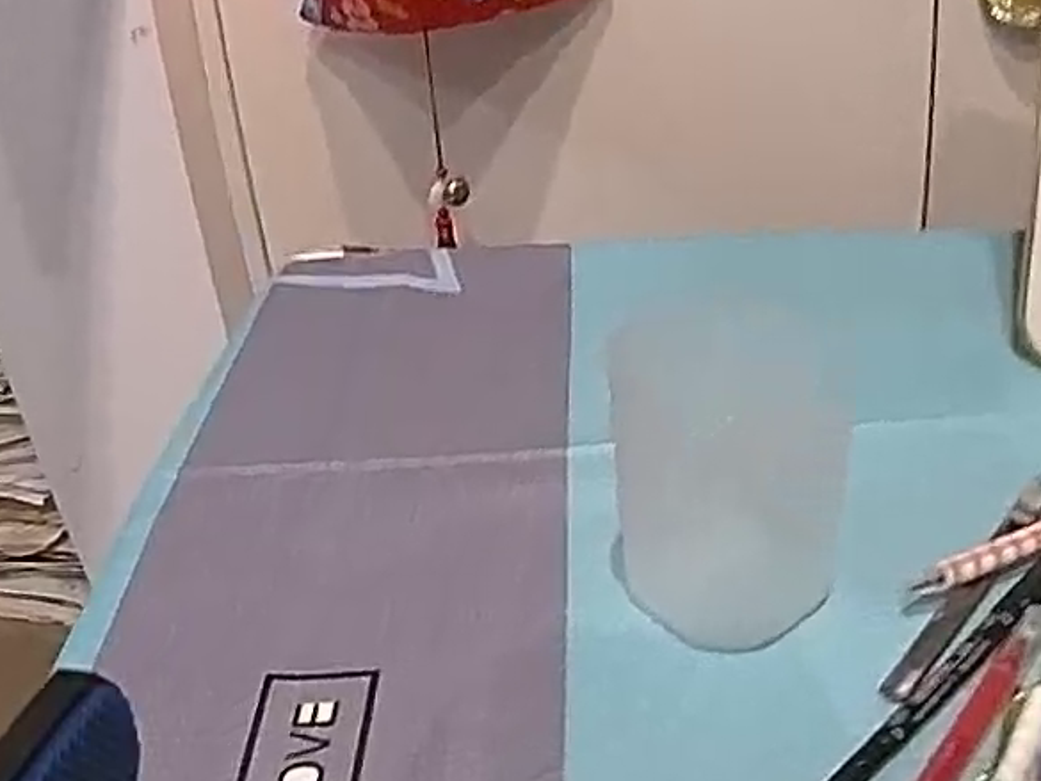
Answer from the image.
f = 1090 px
Q: Where, right or left, would the frosted cup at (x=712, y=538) be in a top-bottom flipped copy of the picture?
A: Right.
Q: If you had to point to where the frosted cup isn't, would you point right or left of centre?
A: Left.
